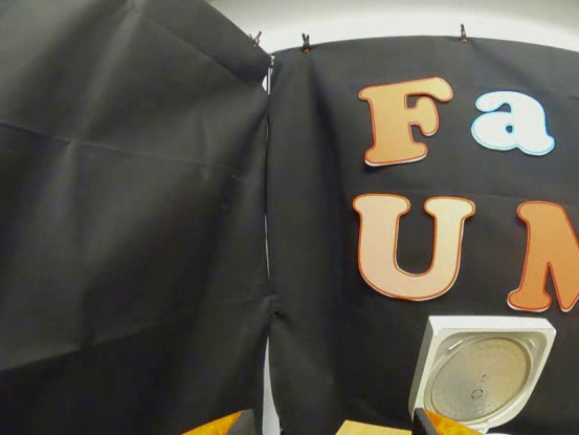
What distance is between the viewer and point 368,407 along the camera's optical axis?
83.6cm

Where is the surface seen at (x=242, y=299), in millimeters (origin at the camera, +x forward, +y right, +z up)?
(905, -136, -254)

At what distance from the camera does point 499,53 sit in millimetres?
774

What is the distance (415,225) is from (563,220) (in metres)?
0.397

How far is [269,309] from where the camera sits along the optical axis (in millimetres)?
998

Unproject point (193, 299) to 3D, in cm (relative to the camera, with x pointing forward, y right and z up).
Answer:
(74.3, -23.0, -20.7)

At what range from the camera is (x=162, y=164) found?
69.6 centimetres

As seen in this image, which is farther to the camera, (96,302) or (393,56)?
(393,56)

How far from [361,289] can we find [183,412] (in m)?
0.599

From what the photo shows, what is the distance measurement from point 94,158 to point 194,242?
1.075ft

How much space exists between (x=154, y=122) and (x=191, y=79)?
0.192 metres

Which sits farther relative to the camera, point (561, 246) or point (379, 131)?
point (379, 131)

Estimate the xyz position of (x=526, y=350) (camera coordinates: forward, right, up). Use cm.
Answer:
(38.8, 37.0, -22.1)

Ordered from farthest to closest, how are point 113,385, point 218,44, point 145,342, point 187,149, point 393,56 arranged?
point 393,56, point 218,44, point 187,149, point 145,342, point 113,385

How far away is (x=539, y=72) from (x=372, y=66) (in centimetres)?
52.2

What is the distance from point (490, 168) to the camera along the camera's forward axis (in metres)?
0.748

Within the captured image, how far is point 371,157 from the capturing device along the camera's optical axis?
2.995 ft

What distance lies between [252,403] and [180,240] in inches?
23.83

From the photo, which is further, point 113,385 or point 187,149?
point 187,149

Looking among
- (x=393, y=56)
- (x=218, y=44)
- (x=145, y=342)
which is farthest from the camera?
(x=393, y=56)

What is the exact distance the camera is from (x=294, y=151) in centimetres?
103.2

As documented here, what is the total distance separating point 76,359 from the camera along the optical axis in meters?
0.455

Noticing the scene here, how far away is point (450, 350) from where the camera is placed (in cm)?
39.9
